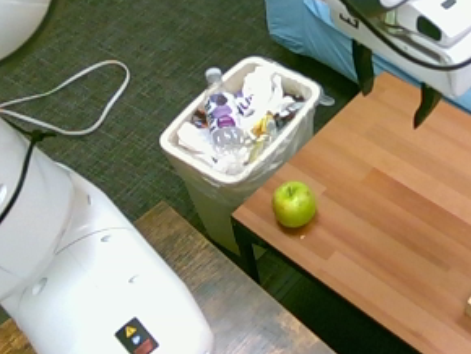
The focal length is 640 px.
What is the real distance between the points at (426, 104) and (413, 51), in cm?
8.3
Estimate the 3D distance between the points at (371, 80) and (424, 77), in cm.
11.1
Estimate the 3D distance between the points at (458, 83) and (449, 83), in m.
0.015
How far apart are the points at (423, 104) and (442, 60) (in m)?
0.095
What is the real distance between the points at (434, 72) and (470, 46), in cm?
5.7
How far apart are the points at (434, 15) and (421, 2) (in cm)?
2.0
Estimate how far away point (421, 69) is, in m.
0.750
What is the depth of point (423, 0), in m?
0.677
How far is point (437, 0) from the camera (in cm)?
68.1
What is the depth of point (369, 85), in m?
0.865
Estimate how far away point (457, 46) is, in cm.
68.7
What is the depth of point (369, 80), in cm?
85.8
